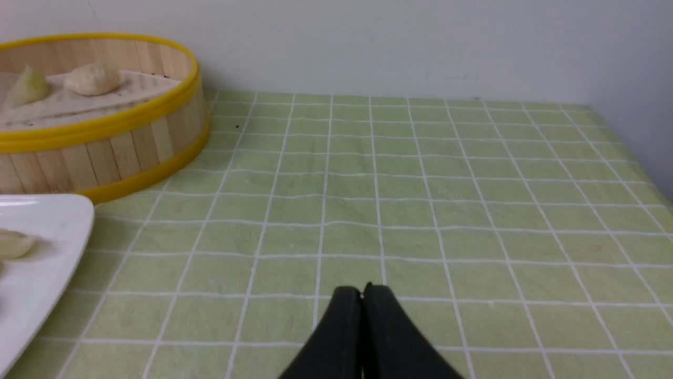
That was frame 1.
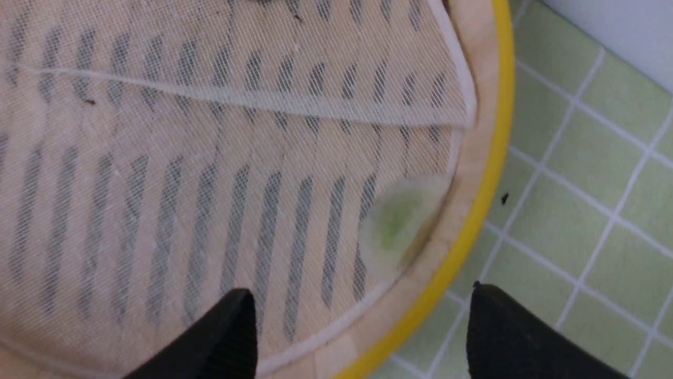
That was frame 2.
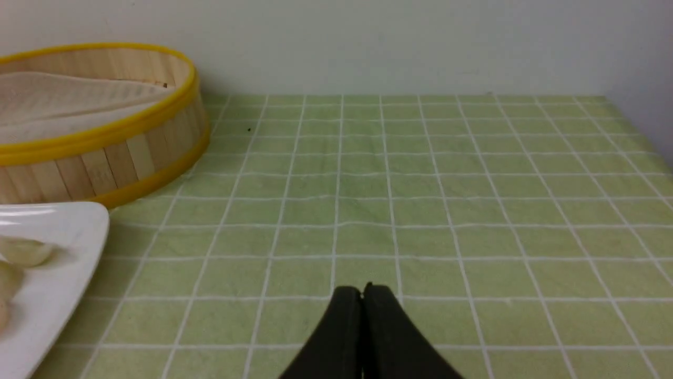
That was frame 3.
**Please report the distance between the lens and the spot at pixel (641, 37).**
About 556 mm.

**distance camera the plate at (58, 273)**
About 344 mm.

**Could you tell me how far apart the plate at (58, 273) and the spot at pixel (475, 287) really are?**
About 297 mm.

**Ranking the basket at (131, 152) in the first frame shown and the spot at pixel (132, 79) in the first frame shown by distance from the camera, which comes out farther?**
The spot at pixel (132, 79) in the first frame shown.

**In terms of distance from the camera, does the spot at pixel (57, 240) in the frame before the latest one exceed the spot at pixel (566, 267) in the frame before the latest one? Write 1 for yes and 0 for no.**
0

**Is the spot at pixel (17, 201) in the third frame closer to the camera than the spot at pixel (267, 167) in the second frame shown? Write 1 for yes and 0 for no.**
0

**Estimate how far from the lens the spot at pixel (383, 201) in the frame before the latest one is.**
About 215 mm.

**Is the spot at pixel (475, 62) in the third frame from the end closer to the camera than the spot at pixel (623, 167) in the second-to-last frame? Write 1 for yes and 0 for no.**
0

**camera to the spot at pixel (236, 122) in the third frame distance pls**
About 552 mm.

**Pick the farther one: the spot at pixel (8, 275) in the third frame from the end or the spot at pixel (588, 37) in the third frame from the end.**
The spot at pixel (588, 37) in the third frame from the end.

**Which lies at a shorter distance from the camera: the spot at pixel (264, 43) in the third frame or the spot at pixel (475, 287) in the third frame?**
The spot at pixel (475, 287) in the third frame.

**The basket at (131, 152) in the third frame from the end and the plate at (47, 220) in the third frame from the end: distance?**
About 86 mm.

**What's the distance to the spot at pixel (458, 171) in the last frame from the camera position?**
About 461 mm.

